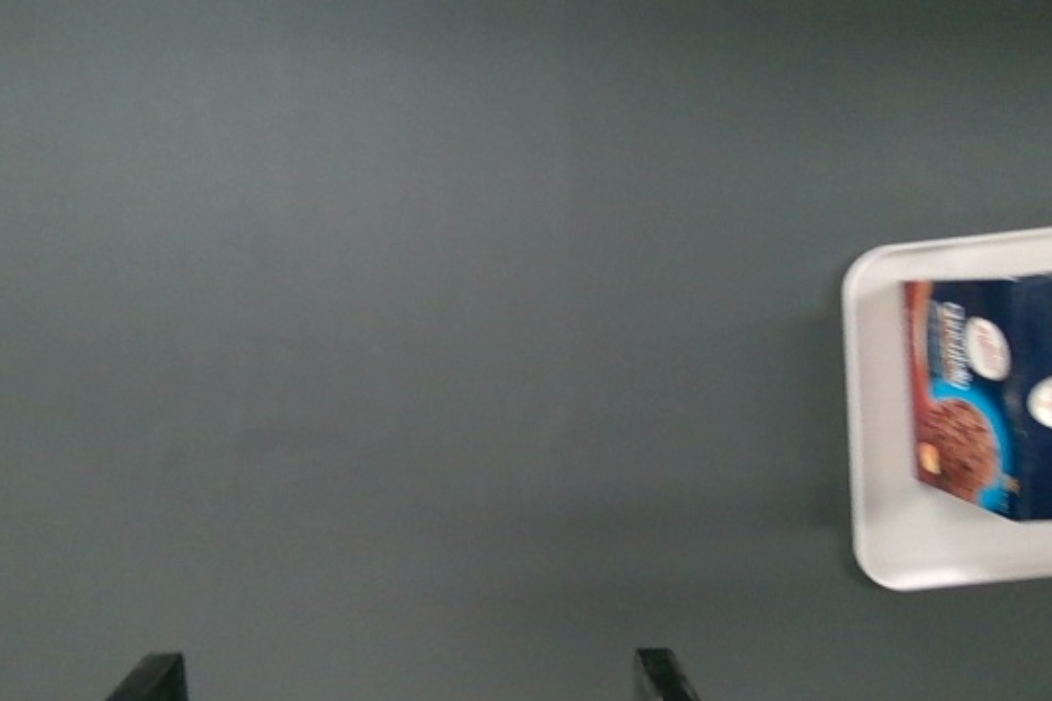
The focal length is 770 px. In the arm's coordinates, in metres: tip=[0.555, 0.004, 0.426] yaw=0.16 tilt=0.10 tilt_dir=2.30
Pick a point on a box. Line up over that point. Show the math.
Box: at (991, 344)
Spot straight below the gripper: (465, 442)
Gap right in the image ≈ 0.279 m
Gap up in the image ≈ 0.061 m
Image right, in the arm's axes = (cos(yaw), sin(yaw)) = (cos(0.16), sin(0.16)) = (0.987, 0.159)
Image up, in the arm's axes = (-sin(yaw), cos(yaw)) = (-0.159, 0.987)
Move = gap right * image right + gap up * image up = 0.279 * (0.987, 0.159) + 0.061 * (-0.159, 0.987) = (0.266, 0.105) m
Goal = tip + move = (0.555, 0.004) + (0.266, 0.105) = (0.821, 0.109) m
Distance to move = sqrt(0.266^2 + 0.105^2) = 0.286 m
Lined up before the move (within 0.02 m)? 0.286 >= 0.02, so no
